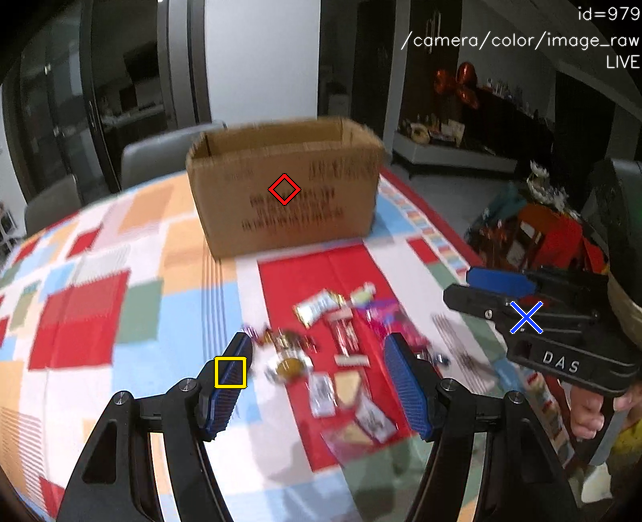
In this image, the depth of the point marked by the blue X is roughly 0.092 metres.
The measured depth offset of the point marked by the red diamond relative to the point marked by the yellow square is 0.185 metres.
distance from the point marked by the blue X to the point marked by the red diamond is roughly 0.262 metres
